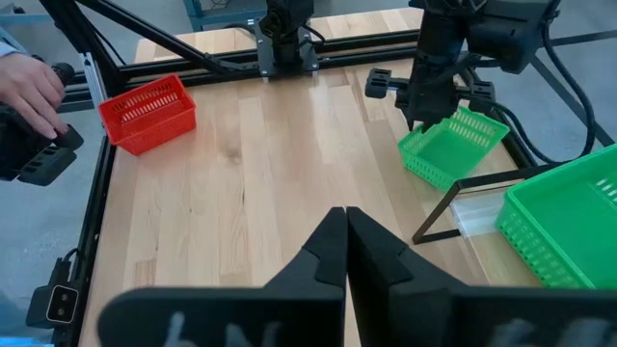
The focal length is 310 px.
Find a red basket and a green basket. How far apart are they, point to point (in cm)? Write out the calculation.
Red basket: pixel (148, 115), depth ≈ 62.0 cm
Green basket: pixel (442, 152), depth ≈ 56.6 cm
Difference in the image plane ≈ 57.1 cm
Depth difference = 62.0 − 56.6 = 5.4 cm
Total distance = √(difference in the image plane² + depth difference²) = √(57.1² + 5.4²) = 57.4 cm
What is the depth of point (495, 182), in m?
0.335
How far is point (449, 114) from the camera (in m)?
0.426
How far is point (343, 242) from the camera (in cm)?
7.7
